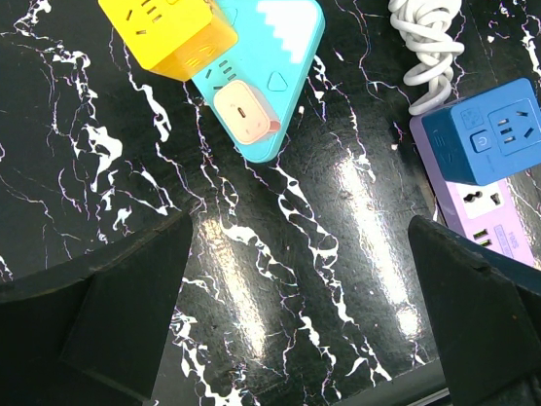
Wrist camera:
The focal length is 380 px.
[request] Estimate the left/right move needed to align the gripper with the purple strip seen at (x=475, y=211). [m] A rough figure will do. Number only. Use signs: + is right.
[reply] +0.14
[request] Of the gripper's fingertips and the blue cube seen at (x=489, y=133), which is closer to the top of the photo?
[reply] The blue cube seen at (x=489, y=133).
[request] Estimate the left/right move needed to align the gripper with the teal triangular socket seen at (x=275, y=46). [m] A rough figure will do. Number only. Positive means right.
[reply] -0.02
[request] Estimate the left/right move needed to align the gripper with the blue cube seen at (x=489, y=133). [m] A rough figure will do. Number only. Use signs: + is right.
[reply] +0.12
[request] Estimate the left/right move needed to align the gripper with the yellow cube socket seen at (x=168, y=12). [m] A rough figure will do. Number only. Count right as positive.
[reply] -0.09
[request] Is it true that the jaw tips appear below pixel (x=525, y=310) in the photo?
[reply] No.
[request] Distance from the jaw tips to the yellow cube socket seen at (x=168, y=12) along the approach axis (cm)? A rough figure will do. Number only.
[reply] 15
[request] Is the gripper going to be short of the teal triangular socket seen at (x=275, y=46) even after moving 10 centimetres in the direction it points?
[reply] Yes.
